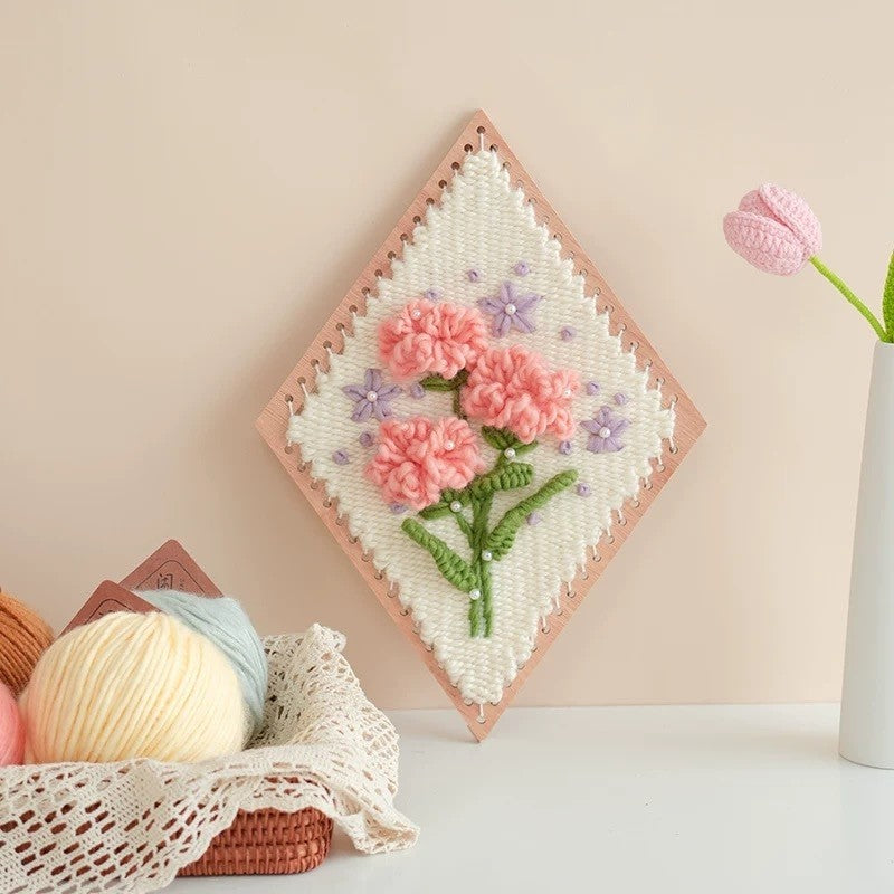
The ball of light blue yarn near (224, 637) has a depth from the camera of 80 cm.
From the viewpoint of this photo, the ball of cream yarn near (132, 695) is 74 cm away.
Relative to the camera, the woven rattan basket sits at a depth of 73 cm.
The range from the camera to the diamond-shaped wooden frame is 91 cm.
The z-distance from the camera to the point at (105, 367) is 92 cm.
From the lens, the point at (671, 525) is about 94 cm away.
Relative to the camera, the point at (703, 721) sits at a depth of 91 cm.
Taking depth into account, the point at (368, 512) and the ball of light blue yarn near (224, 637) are 13 cm apart.
